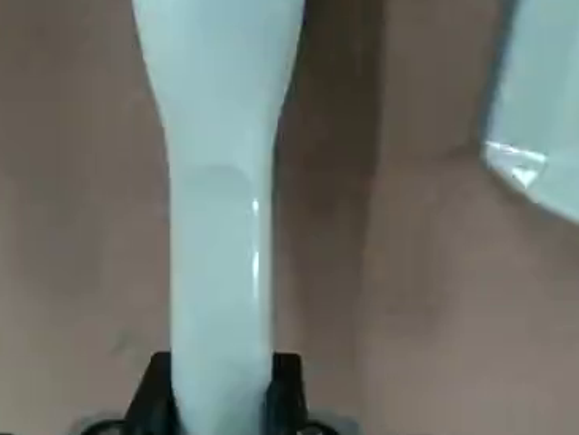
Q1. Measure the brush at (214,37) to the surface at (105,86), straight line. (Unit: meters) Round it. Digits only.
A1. 0.08

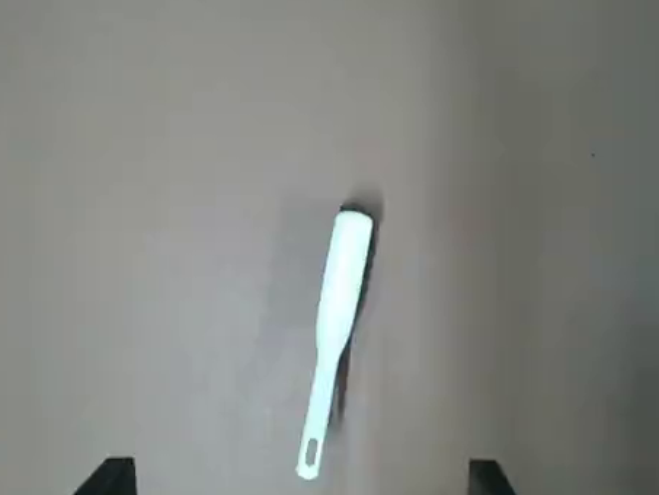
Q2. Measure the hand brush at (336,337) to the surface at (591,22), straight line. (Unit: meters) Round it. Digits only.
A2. 0.42

